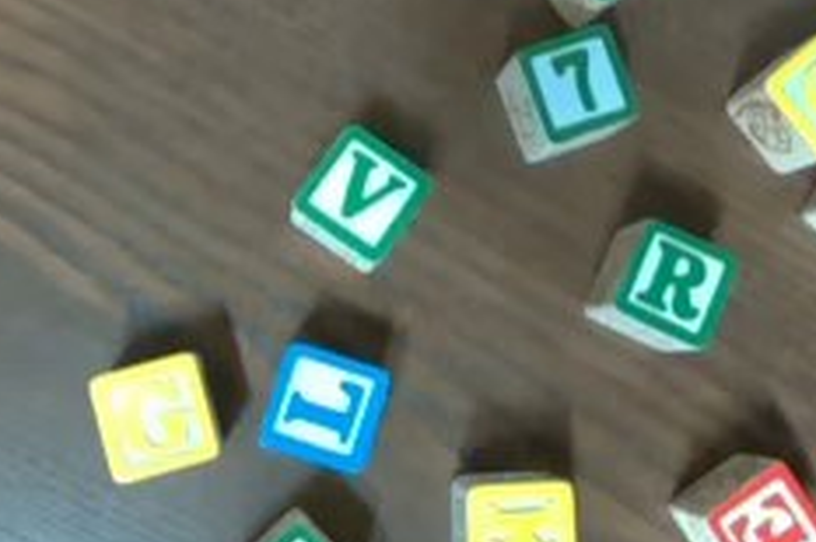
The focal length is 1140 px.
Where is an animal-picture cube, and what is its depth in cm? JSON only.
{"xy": [807, 110], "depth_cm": 33.8}
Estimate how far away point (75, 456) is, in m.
0.342
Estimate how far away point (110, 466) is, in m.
0.313
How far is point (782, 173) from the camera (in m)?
0.363
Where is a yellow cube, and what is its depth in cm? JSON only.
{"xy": [152, 400], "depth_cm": 31.5}
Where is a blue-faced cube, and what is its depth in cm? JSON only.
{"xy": [330, 389], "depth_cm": 31.9}
